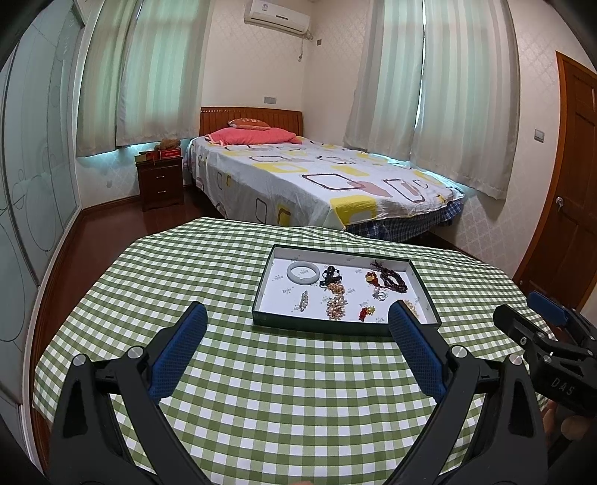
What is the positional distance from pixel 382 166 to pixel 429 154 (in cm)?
45.9

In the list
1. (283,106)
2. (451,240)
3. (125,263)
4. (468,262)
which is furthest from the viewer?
(283,106)

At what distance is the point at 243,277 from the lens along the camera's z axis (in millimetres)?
458

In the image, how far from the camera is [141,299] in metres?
0.36

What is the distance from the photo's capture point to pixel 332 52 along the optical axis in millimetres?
2043

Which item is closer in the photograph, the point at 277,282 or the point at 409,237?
the point at 277,282

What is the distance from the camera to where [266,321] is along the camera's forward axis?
0.35 meters

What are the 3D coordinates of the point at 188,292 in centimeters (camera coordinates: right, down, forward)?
(-21.1, 9.8, 40.0)

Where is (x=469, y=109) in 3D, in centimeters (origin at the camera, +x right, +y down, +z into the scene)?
(127.0, -97.5, 113.8)

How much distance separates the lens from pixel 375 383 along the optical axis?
0.890 ft

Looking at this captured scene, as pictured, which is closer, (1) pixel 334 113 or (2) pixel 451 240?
(2) pixel 451 240

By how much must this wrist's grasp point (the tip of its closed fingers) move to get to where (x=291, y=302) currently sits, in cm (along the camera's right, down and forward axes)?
(-1.2, 7.7, 27.9)

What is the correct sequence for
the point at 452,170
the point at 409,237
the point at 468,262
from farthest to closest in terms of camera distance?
the point at 452,170
the point at 409,237
the point at 468,262

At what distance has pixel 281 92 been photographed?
8.166 feet

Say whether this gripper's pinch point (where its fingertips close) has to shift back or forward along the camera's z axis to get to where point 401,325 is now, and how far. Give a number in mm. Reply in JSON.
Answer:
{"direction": "back", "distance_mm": 35}

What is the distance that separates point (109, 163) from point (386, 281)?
2.57 metres

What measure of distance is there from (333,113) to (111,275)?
8.691 ft

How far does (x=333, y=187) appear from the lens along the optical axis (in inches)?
33.86

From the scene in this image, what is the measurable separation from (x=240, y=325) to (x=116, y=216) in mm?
2197

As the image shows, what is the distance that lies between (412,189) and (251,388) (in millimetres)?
1298

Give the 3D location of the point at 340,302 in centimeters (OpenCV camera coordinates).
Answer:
(7.9, 11.6, 42.0)

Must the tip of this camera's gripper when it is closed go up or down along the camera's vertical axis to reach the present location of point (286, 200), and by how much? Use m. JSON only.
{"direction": "up", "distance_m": 0.187}

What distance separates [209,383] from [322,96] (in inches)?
115.81

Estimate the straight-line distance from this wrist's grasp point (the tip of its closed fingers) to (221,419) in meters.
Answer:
0.22

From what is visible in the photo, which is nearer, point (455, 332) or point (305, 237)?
point (455, 332)

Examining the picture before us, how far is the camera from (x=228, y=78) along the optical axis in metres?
2.03

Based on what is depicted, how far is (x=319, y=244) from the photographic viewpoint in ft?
1.96
